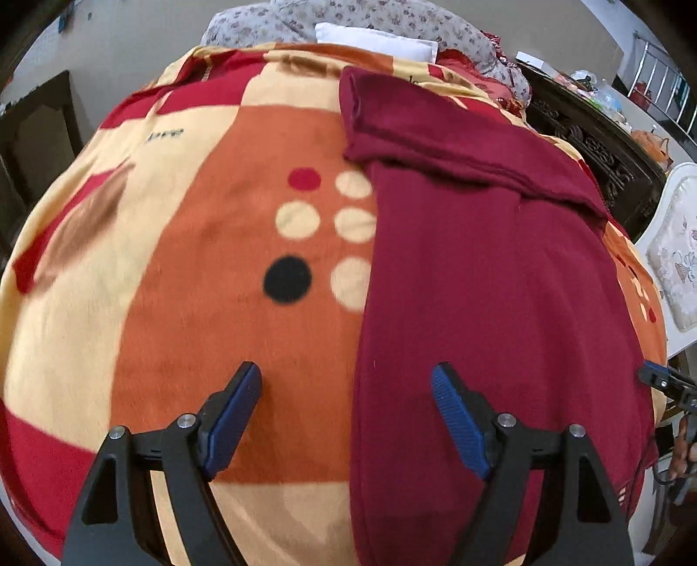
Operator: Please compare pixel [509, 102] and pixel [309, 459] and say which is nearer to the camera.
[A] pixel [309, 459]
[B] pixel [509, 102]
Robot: A
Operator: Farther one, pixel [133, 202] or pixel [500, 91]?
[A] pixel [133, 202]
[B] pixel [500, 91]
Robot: B
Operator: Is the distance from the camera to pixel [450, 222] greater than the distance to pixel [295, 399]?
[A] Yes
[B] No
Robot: A
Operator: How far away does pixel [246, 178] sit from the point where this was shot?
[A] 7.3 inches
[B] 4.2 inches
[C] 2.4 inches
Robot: A
